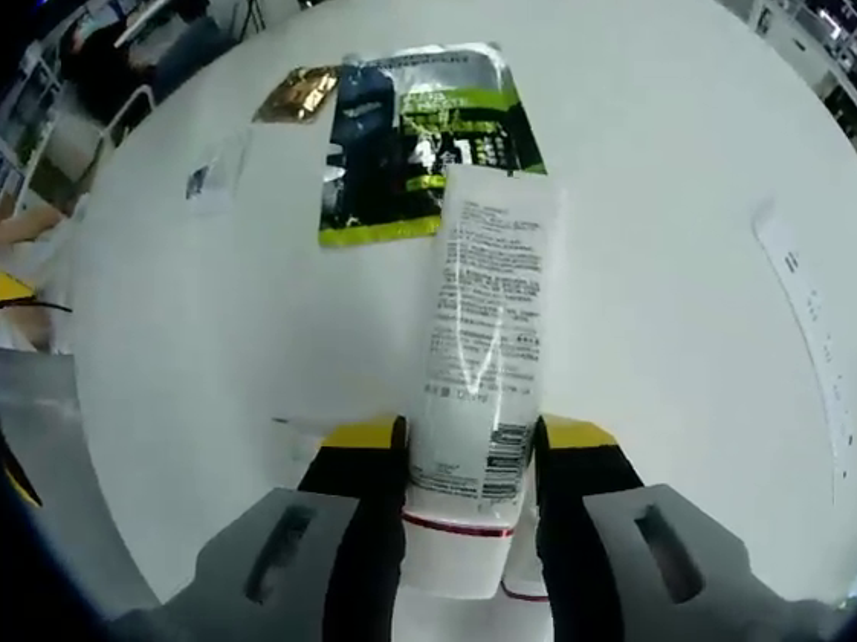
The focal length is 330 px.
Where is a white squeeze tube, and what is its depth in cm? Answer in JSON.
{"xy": [474, 411], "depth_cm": 10.3}
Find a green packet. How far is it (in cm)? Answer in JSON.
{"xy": [420, 110], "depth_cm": 17.3}
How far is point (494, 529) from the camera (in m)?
0.09
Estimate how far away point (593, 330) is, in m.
0.14
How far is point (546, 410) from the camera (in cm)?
12.5
